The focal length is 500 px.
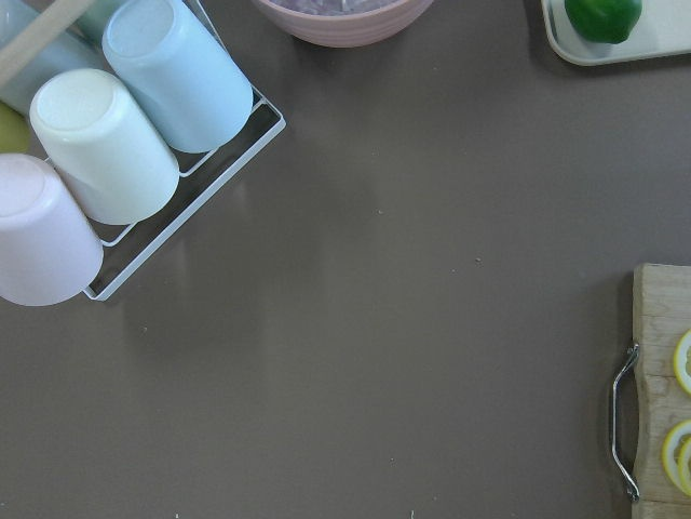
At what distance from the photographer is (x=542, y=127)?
43.0cm

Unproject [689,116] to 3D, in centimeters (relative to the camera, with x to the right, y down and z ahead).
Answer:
(29.0, -12.2, 42.0)

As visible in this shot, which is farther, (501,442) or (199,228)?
(199,228)

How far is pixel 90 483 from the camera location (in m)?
0.42

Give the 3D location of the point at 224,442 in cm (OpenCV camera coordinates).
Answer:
(-10.0, 14.9, 41.3)

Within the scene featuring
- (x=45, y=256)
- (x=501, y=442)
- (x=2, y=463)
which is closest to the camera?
(x=45, y=256)

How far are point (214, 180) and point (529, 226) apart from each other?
0.902ft

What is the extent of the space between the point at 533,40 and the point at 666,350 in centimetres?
28.1

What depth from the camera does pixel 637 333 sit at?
387 millimetres

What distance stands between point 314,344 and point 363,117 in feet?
0.67

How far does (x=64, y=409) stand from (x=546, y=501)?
40.3cm

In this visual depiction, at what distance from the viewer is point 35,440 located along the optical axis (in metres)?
0.43

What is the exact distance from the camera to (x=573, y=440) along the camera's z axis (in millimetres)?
389

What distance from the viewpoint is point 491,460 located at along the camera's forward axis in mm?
392

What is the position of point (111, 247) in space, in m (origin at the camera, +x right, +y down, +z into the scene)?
(-0.208, -0.013, 0.445)

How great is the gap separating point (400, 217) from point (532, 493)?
9.49 inches

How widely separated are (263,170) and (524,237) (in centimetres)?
23.1

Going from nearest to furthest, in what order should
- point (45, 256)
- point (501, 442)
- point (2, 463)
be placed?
point (45, 256) < point (501, 442) < point (2, 463)

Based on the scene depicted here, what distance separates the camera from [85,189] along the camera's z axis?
0.32m

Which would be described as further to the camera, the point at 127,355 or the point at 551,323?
the point at 127,355

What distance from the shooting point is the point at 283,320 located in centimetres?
42.4

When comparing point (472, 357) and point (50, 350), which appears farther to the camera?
point (50, 350)

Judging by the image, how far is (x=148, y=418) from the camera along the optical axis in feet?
1.38
